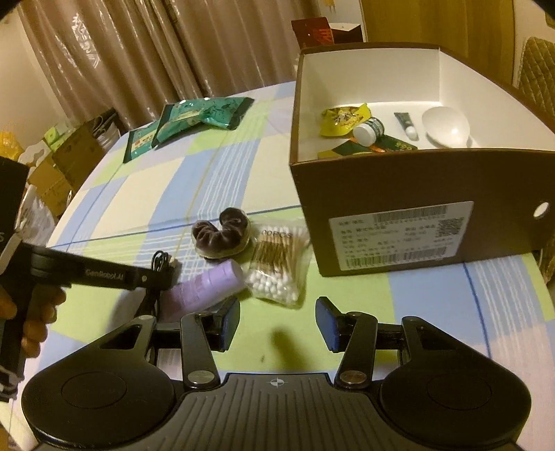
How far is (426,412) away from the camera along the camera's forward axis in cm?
4.0

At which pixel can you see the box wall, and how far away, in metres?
(399, 187), 0.134 metres

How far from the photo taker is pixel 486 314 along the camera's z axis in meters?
0.152

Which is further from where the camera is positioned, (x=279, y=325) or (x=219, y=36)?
(x=219, y=36)

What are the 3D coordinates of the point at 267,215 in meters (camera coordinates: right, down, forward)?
(-0.011, -0.027, 0.287)

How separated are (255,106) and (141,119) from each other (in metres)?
1.329

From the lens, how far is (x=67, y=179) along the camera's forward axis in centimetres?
89.9

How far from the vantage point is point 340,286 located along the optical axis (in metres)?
0.210

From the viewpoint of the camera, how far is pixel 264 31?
103.0 centimetres

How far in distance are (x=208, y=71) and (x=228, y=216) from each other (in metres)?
1.371

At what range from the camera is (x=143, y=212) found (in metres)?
0.363

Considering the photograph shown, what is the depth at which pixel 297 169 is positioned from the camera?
13.4 centimetres

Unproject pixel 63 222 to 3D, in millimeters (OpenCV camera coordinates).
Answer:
(-491, -41, 446)

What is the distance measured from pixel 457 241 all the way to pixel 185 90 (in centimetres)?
154.9

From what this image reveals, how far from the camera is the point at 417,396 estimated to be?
0.046 m

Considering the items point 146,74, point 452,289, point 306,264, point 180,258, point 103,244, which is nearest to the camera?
point 452,289

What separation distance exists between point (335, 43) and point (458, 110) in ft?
0.753

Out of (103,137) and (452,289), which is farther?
(103,137)
